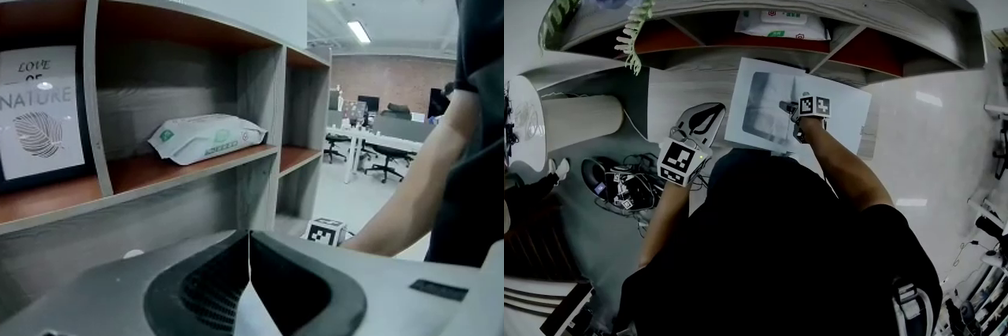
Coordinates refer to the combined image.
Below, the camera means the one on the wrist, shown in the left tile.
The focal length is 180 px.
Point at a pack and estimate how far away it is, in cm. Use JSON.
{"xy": [207, 136], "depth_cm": 27.0}
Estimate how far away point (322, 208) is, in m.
1.871
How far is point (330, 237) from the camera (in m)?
0.298
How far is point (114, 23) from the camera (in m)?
0.177
